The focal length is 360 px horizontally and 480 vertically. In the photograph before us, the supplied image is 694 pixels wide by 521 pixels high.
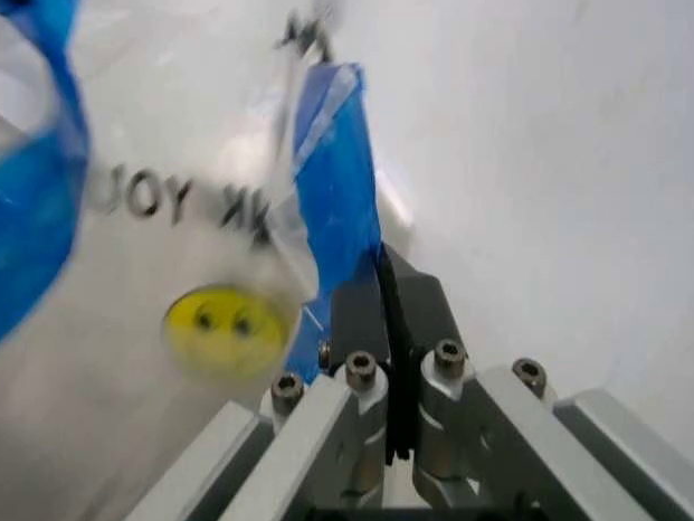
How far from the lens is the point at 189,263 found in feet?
1.513

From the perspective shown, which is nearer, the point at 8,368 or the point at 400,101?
the point at 400,101

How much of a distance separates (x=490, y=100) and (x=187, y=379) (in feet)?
1.455

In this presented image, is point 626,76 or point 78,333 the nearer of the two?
point 626,76

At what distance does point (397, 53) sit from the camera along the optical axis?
409 millimetres

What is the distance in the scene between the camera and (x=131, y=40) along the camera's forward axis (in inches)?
19.04

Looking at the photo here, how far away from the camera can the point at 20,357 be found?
23.16 inches

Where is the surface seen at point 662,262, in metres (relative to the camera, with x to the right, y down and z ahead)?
(0.322, 0.001, 0.372)

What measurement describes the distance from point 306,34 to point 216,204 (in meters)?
0.188

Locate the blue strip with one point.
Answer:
(333, 185)

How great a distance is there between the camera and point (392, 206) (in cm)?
41.9

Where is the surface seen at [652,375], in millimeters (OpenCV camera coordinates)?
(323, 91, 384)

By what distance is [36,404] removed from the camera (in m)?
0.577

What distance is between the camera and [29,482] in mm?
535

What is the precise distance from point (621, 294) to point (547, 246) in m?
0.083

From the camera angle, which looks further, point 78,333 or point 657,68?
point 78,333

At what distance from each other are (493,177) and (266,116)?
26.6 cm

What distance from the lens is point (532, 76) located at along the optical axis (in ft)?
1.249
